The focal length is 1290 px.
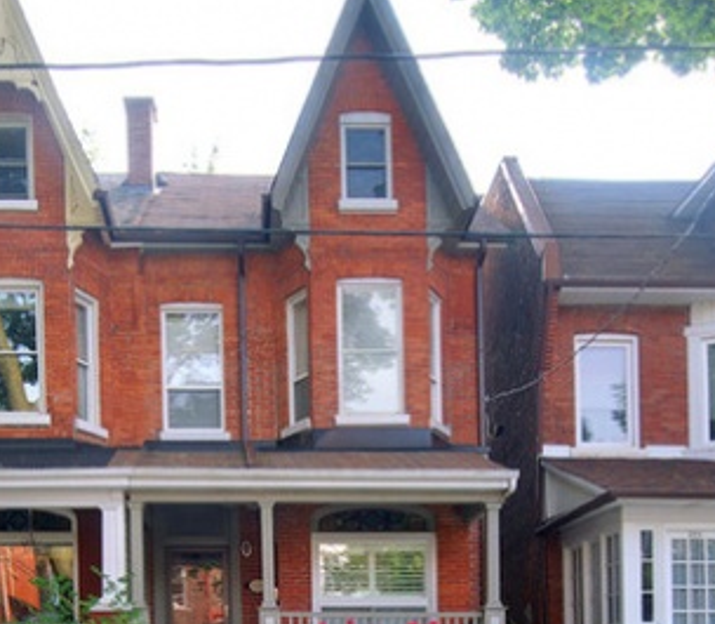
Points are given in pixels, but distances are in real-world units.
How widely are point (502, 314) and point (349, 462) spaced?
6.17 m

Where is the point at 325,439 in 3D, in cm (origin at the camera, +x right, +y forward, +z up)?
(-45, 1819, -180)

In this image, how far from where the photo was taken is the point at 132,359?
19.1 metres

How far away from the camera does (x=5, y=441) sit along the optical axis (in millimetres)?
17645

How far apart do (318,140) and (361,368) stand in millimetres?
3392

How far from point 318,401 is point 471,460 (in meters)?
2.32

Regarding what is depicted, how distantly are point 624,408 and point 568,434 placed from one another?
1007 millimetres

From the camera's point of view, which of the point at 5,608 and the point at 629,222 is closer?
the point at 5,608

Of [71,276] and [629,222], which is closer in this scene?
[71,276]

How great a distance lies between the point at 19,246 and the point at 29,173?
1.17m

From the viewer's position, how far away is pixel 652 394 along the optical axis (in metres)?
20.1

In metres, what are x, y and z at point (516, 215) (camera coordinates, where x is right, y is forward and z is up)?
(2.70, 22.37, 1.64)

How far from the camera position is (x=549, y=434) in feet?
65.5

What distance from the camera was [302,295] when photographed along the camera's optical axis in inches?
744

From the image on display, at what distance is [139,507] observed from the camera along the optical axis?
1680cm

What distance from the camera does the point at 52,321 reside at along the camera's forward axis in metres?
18.1

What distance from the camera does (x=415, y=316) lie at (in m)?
18.6

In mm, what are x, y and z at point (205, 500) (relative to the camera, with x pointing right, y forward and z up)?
(-1992, 16808, -2472)

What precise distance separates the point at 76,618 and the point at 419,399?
5.86 metres

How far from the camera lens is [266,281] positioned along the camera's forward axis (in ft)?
64.1
